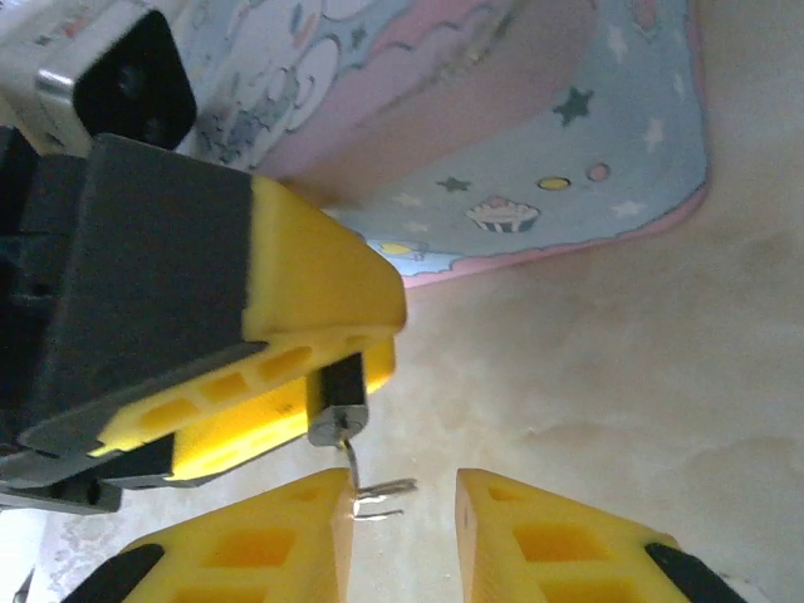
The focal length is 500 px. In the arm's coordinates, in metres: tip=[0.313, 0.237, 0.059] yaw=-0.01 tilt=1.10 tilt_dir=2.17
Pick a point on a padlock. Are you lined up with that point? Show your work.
Padlock: at (337, 400)
Going straight down, the gripper lands at: (549, 493)
Offset right in the image ≈ -0.018 m
Offset up in the image ≈ 0.020 m
Image right, in the arm's axes = (cos(yaw), sin(yaw)) = (cos(-0.01), sin(-0.01)) = (1.000, -0.010)
Image up, in the arm's axes = (-sin(yaw), cos(yaw)) = (0.010, 1.000)
Move = offset right × image right + offset up × image up = -0.018 × (1.000, -0.010) + 0.020 × (0.010, 1.000) = (-0.018, 0.020) m
Target = tip + move = (0.313, 0.237) + (-0.018, 0.020) = (0.295, 0.257) m
Distance to move = √((-0.018)² + 0.020²) = 0.027 m
Lined up (within 0.02 m)? 0.027 ≥ 0.02, so no
